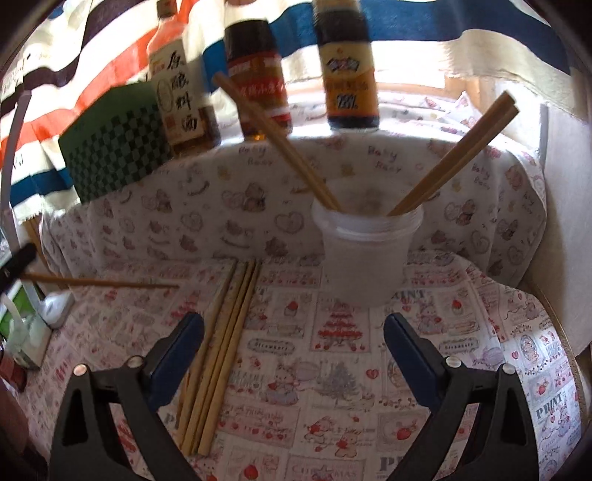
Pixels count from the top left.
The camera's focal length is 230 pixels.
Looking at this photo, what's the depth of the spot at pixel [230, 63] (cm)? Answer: 18.0 cm
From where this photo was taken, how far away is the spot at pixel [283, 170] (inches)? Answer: 8.9 in
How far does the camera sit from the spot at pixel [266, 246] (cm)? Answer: 29.1 cm
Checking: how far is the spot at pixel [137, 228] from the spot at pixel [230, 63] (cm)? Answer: 27.2 cm
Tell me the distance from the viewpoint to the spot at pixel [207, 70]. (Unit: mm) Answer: 206 mm
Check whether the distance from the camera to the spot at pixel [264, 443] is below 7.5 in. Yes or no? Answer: yes
